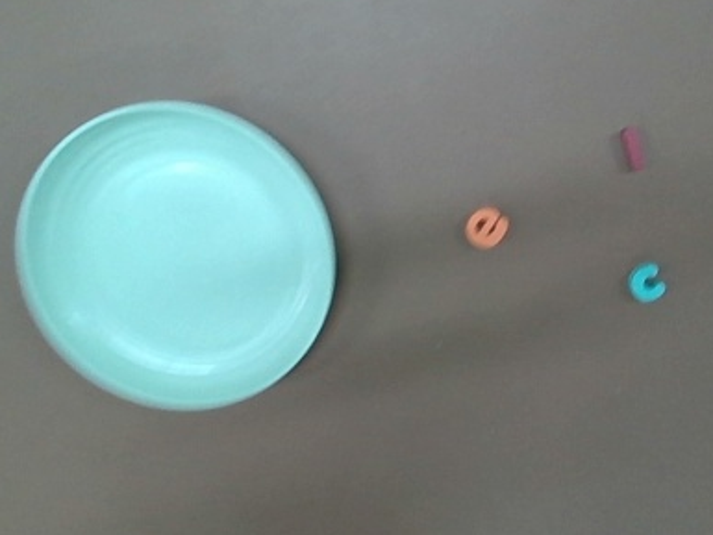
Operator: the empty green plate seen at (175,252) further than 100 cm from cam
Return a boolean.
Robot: false
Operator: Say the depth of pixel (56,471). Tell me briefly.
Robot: 53 cm, roughly.
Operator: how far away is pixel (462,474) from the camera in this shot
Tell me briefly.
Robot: Looks like 52 cm.
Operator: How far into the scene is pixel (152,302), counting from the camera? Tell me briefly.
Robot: It's 49 cm away.
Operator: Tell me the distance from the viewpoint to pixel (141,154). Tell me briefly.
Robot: Maybe 47 cm.
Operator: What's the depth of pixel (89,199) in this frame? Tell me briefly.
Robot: Depth: 47 cm.
